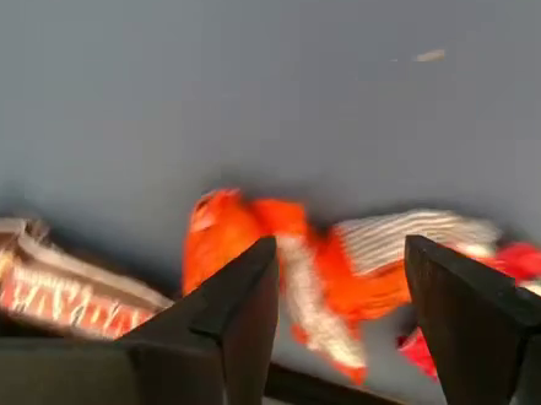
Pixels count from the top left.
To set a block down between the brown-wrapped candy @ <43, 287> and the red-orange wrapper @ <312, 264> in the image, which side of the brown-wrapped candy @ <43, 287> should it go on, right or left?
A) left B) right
B

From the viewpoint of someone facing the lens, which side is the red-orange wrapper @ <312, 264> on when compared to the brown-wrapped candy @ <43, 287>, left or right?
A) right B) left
B

